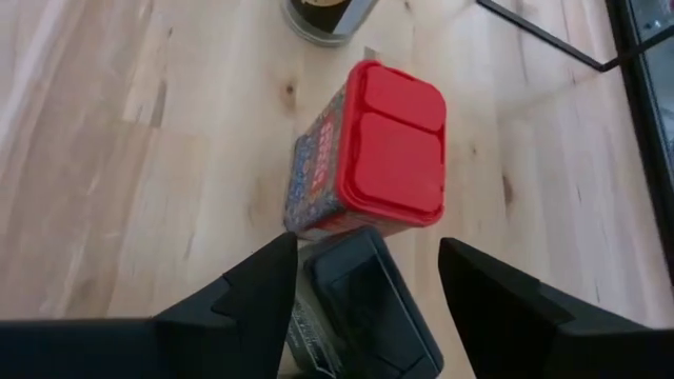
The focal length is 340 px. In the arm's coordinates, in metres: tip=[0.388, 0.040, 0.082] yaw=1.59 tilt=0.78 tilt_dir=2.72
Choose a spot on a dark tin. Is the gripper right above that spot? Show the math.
Dark tin: at (363, 301)
Where the gripper would land: (359, 254)
Offset right in the picture ≈ 0.001 m
Offset up in the picture ≈ -0.015 m
Picture right, in the arm's axes = (cos(yaw), sin(yaw)) = (cos(1.59), sin(1.59)) = (-0.019, 1.000)
Picture up, in the arm's axes = (-sin(yaw), cos(yaw)) = (-1.000, -0.019)
Move = offset right × picture right + offset up × picture up = 0.001 × (-0.019, 1.000) + (-0.015) × (-1.000, -0.019) = (0.015, 0.001) m
New position = tip + move = (0.388, 0.040) + (0.015, 0.001) = (0.403, 0.041) m
Length of the move = √(0.015² + 0.001²) = 0.015 m
Lined up (within 0.02 m)? 0.015 < 0.02, so yes
